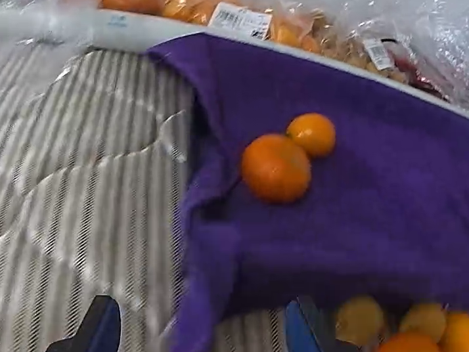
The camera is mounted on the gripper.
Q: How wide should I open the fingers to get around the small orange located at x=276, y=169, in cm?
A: I'd put it at 4.0 centimeters.
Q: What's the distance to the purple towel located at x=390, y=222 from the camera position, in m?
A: The camera is 0.250 meters from the purple towel located at x=390, y=222.
